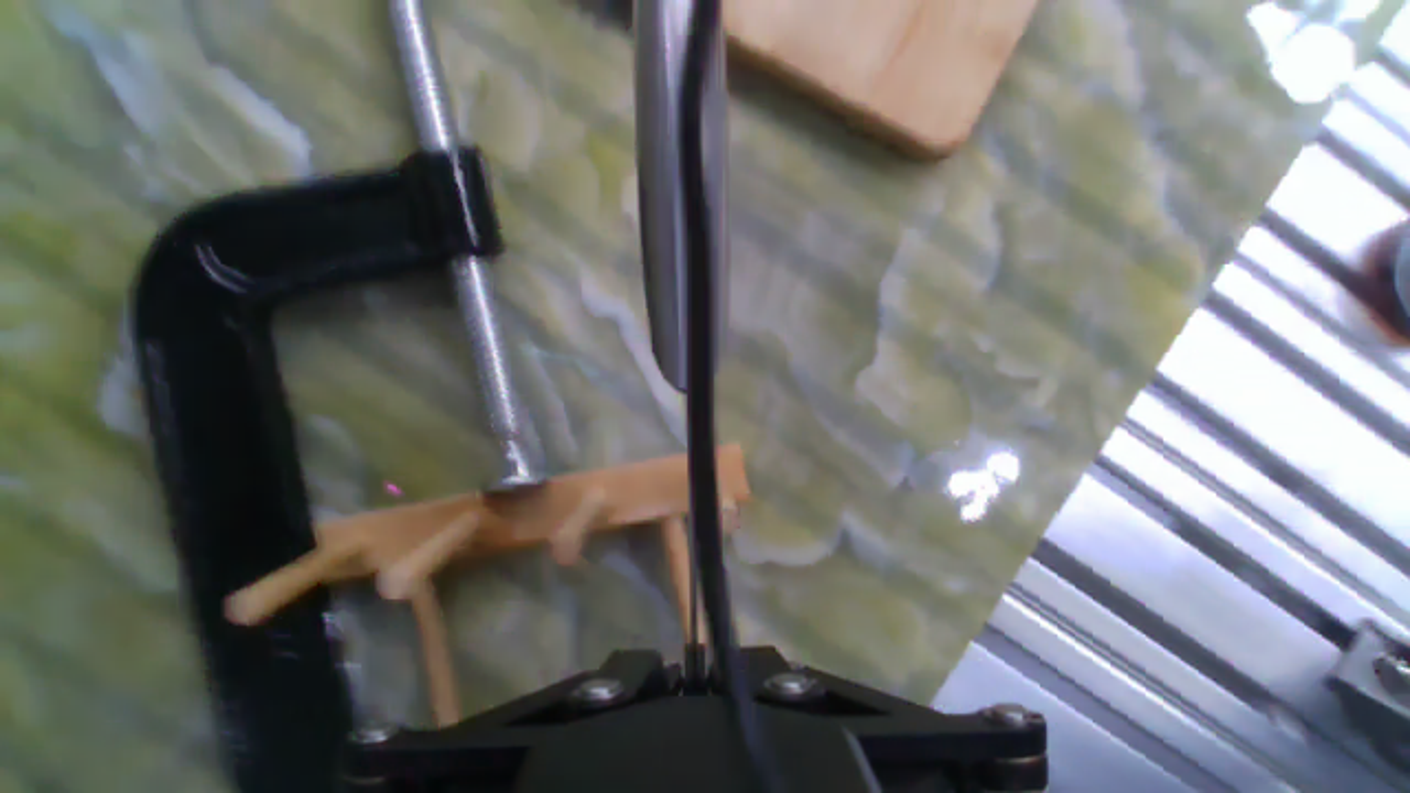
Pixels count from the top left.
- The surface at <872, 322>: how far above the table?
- 0.0 centimeters
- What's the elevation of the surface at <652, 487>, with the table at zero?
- 1.6 centimeters
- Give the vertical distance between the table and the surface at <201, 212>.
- 1.7 centimeters
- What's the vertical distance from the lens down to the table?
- 38.0 centimeters
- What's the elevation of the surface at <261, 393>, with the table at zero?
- 1.7 centimeters
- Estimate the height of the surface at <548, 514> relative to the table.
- 1.9 centimeters
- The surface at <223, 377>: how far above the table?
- 1.9 centimeters
